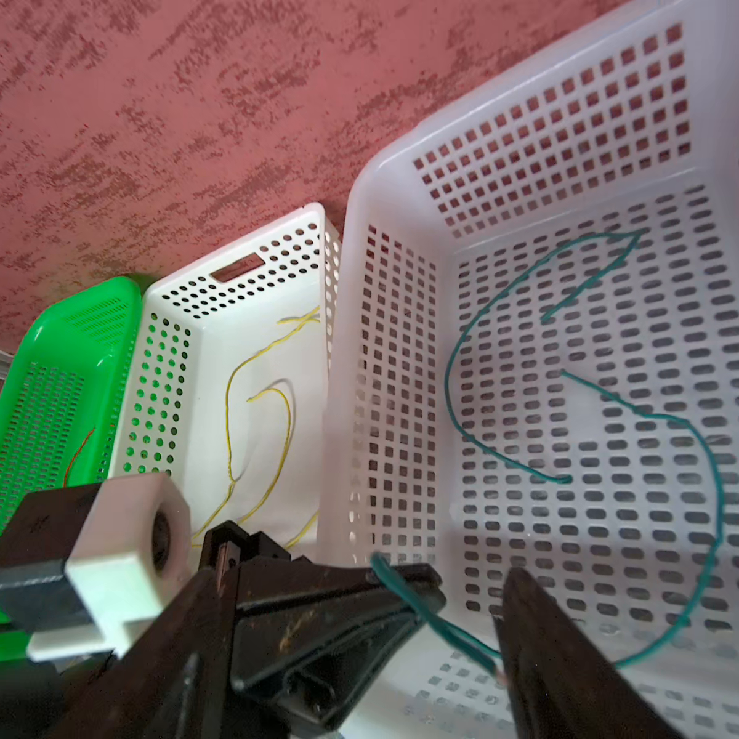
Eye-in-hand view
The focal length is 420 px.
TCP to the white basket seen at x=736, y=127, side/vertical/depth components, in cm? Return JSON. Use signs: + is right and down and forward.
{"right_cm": 22.7, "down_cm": -9.5, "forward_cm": 21.8}
